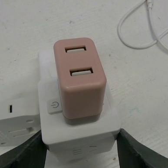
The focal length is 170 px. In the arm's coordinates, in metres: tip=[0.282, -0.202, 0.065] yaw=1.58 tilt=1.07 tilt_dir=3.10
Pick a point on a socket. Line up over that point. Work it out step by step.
Socket: pixel (94, 128)
Where the gripper would land: (83, 131)
Error right in the image ≈ 0.006 m
Error up in the image ≈ 0.000 m
Image right, in the arm's axes = (cos(yaw), sin(yaw)) = (cos(1.58), sin(1.58)) = (-0.009, 1.000)
Image up, in the arm's axes = (-sin(yaw), cos(yaw)) = (-1.000, -0.009)
Move = error right × image right + error up × image up = 0.006 × (-0.009, 1.000) + 0.000 × (-1.000, -0.009) = (0.000, 0.006) m
Goal = tip + move = (0.282, -0.202) + (0.000, 0.006) = (0.282, -0.196) m
Length of the move = √(0.000² + 0.006²) = 0.006 m
Lined up already (within 0.02 m)? 0.006 < 0.02, so yes
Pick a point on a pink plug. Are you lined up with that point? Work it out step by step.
Pink plug: pixel (80, 81)
Where the gripper would land: (83, 131)
Error right in the image ≈ -0.007 m
Error up in the image ≈ 0.022 m
Image right, in the arm's axes = (cos(yaw), sin(yaw)) = (cos(1.58), sin(1.58)) = (-0.009, 1.000)
Image up, in the arm's axes = (-sin(yaw), cos(yaw)) = (-1.000, -0.009)
Move = error right × image right + error up × image up = -0.007 × (-0.009, 1.000) + 0.022 × (-1.000, -0.009) = (-0.022, -0.007) m
Goal = tip + move = (0.282, -0.202) + (-0.022, -0.007) = (0.260, -0.209) m
Length of the move = √((-0.022)² + (-0.007)²) = 0.023 m
Lined up (within 0.02 m)? 0.023 ≥ 0.02, so no
